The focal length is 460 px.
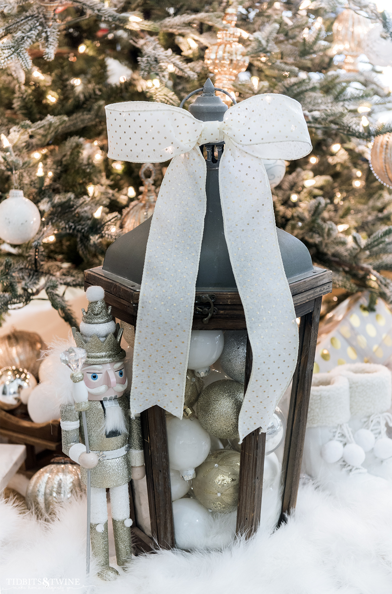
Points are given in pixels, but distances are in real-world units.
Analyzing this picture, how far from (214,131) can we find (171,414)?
45 centimetres

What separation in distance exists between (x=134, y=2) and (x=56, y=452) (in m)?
1.23

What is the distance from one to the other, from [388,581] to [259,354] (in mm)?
472

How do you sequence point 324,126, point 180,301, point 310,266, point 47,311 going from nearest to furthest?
point 180,301
point 310,266
point 324,126
point 47,311

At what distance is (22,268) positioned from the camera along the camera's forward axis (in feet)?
3.74

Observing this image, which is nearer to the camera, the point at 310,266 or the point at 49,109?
the point at 310,266

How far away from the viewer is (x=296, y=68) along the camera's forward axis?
1161 millimetres

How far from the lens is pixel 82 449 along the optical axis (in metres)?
0.71

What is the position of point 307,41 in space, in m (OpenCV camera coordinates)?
(0.29, -0.65, 1.18)

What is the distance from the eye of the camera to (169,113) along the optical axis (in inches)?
25.2

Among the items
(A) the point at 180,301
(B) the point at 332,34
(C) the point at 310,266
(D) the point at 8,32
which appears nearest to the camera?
(A) the point at 180,301

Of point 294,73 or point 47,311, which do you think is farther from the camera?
point 47,311

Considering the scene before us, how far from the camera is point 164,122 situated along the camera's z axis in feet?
2.11

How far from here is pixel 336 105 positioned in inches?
44.9

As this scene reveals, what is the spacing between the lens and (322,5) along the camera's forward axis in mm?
1187

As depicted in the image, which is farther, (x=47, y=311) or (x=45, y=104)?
(x=47, y=311)

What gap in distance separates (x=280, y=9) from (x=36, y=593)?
152 cm

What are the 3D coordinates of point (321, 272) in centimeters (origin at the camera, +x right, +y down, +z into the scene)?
(21, -4, 75)

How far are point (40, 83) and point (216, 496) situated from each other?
3.79 feet

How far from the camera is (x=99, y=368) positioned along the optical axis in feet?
2.33

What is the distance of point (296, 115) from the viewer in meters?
0.65

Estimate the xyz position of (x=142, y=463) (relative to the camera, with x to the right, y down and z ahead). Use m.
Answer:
(-0.09, 0.28, 0.77)

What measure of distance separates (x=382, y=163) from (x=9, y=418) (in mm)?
1131
